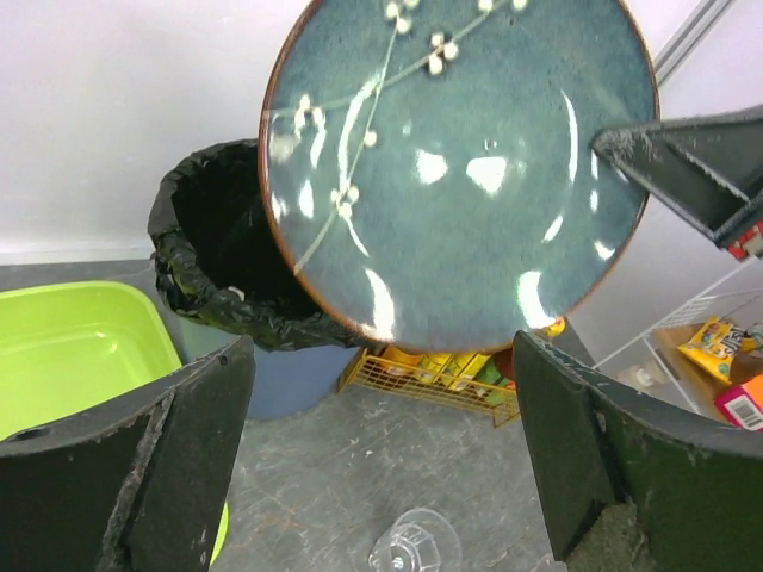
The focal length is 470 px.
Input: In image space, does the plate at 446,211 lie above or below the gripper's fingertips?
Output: above
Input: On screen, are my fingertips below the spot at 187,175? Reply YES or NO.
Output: YES
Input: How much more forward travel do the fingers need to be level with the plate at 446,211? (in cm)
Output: 12.1 centimeters
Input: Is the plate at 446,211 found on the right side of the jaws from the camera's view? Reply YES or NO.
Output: YES
